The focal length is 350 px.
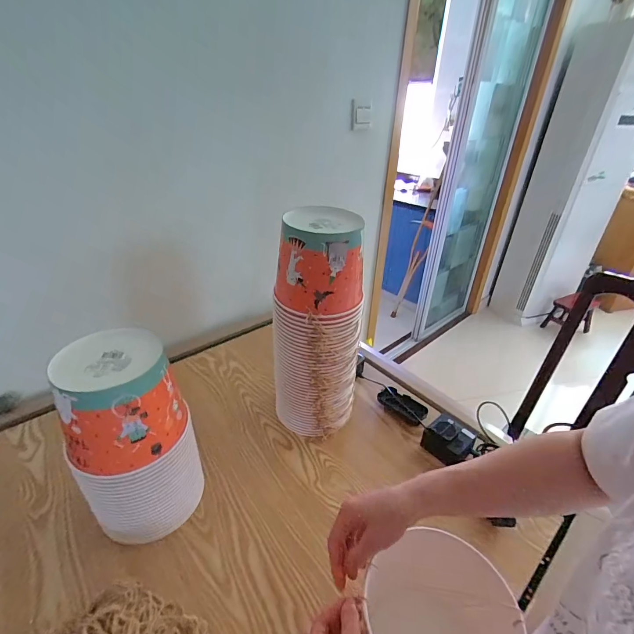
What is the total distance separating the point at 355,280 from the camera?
570 millimetres

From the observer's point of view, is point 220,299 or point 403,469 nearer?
point 403,469

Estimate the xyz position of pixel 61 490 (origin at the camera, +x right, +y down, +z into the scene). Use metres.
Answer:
(-0.441, 0.299, 0.606)

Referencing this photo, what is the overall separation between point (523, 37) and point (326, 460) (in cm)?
213.2

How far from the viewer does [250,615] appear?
0.46m

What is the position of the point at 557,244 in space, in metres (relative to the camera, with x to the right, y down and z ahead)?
(1.639, -0.492, 2.391)

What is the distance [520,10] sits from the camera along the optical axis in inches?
62.43

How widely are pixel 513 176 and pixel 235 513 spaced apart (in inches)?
100.39

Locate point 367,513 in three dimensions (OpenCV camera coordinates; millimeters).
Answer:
(58, 226, 403)

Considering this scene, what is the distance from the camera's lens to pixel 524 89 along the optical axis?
190.9 cm

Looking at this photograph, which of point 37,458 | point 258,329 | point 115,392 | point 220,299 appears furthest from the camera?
point 220,299

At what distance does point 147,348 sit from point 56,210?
608mm

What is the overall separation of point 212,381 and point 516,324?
245.4 cm

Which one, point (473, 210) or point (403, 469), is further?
point (473, 210)

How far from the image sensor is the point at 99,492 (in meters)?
0.52

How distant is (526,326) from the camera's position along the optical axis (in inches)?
101.26

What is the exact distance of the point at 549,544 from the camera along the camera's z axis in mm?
553

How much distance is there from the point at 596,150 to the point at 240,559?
268.3 cm

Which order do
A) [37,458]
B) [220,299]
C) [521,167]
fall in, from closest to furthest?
1. [37,458]
2. [220,299]
3. [521,167]

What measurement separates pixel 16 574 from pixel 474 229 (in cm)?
239.6

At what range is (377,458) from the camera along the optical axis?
2.228 ft

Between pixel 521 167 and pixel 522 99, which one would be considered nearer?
pixel 522 99

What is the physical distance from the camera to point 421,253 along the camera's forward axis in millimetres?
2273
